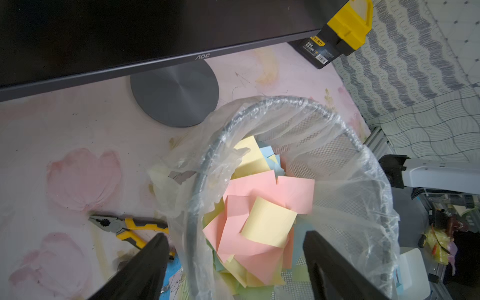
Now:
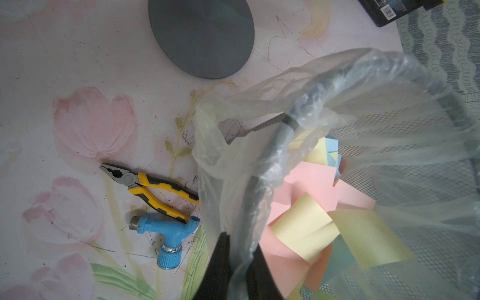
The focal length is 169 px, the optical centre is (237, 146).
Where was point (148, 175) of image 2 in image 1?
[134, 219]
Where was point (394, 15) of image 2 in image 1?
[327, 60]
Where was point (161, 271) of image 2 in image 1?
out of view
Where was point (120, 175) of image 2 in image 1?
[108, 223]
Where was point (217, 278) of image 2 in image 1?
on the gripper
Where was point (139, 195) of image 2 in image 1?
[126, 239]
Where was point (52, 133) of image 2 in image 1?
[45, 193]
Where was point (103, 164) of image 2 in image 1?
[91, 216]
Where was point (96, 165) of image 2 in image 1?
[85, 217]
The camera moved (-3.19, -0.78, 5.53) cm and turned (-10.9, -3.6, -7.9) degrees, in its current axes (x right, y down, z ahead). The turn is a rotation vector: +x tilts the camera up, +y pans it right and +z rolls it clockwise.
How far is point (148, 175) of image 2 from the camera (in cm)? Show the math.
Match in image 1: (134, 219)
Lens distortion: small, but non-square pixels can throw off triangulation
Depth ≈ 29.1 cm
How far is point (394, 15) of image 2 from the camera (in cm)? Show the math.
Match in image 1: (327, 60)
Lens distortion: small, but non-square pixels can throw off triangulation
Depth ≈ 44.7 cm
